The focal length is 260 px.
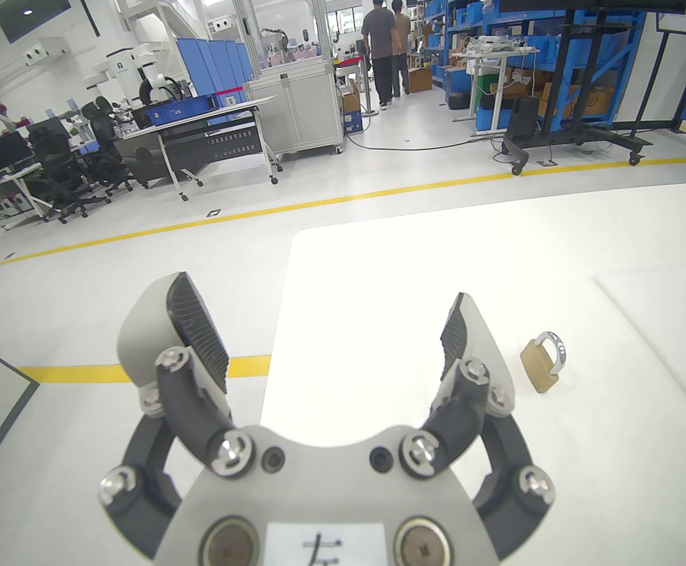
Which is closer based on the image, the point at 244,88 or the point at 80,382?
the point at 80,382

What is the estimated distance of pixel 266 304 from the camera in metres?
1.446

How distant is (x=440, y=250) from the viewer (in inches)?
16.50

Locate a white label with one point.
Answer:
[325, 544]

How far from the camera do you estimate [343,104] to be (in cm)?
336.9

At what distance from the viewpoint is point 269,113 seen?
2843 millimetres

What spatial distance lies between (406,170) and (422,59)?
5.305 m

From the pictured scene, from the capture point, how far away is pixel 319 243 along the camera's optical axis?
0.486 metres

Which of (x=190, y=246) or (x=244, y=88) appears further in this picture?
(x=244, y=88)

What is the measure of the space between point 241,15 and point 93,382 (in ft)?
12.976

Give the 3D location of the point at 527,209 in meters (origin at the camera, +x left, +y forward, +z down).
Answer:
(-0.358, 0.460, -0.137)

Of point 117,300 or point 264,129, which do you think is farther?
point 264,129

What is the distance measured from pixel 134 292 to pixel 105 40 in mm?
5602

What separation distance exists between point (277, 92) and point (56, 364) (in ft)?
10.006

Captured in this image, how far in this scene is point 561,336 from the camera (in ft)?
0.932

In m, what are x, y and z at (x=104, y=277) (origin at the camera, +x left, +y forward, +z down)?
(1.855, 1.984, -0.049)

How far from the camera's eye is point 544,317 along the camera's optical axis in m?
0.305

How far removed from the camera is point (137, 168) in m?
3.315
